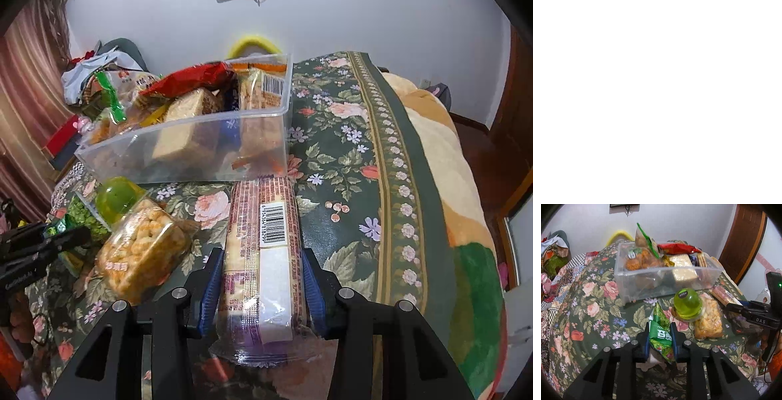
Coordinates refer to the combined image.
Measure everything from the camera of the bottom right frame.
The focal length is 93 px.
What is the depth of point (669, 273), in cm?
15.3
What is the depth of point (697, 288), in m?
0.22
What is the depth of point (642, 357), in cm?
6.4
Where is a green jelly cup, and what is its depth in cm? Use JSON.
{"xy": [687, 305], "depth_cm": 13.8}
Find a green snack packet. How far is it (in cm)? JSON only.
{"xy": [661, 335], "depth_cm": 9.4}
